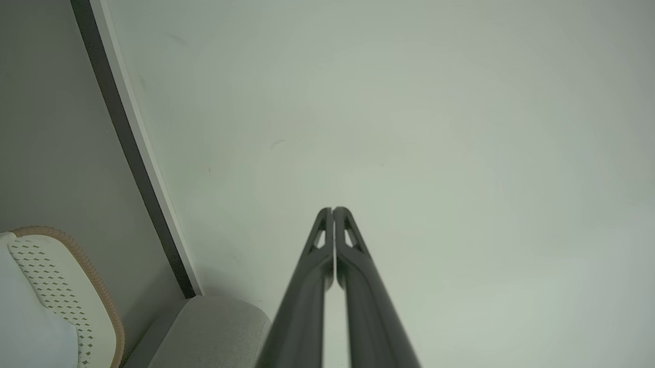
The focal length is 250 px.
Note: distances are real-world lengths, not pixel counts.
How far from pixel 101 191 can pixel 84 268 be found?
25.6cm

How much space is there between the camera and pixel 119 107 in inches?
20.93

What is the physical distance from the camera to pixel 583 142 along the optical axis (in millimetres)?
540

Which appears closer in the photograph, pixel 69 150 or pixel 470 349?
pixel 69 150

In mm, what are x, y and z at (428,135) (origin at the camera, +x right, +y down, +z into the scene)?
(225, -134, 555)

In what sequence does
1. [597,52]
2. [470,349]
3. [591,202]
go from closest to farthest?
[597,52], [591,202], [470,349]

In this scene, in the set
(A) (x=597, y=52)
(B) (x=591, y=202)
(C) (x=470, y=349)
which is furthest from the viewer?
(C) (x=470, y=349)

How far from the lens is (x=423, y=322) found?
0.880 m

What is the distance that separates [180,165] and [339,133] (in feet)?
1.311

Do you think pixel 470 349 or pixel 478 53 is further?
pixel 470 349

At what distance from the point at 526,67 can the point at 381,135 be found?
0.313 meters

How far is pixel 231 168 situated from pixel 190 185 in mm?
129

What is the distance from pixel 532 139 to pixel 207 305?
914 millimetres

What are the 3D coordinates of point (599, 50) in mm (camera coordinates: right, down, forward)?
(537, -287, 452)

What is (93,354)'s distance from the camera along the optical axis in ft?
1.308

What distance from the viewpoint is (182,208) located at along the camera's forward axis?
0.673 m

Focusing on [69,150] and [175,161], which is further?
[175,161]

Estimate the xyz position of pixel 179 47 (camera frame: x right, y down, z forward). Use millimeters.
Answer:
(-292, -292, 477)

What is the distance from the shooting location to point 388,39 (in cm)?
46.4

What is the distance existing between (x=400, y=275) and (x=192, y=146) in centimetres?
68.3

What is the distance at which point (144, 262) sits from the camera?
26.16 inches

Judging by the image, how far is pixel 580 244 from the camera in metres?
0.673

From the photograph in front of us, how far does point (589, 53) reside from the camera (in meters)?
0.457
